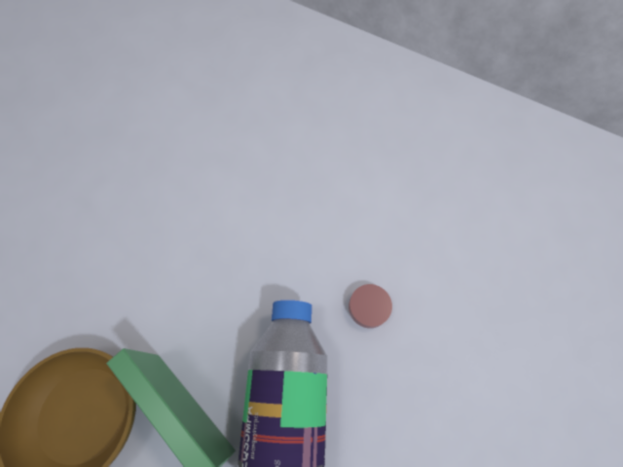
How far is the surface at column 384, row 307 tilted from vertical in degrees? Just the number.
90
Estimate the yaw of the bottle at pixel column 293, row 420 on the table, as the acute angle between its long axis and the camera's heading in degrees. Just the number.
2
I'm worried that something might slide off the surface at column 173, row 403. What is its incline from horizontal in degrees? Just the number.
90
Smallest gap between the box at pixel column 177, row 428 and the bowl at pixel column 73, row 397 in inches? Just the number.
0.2
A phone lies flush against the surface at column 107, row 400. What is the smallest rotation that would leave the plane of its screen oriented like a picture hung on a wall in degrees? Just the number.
90
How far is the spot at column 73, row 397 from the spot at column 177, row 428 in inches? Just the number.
4.4
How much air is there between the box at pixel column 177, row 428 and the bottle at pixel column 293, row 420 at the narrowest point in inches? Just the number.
0.3
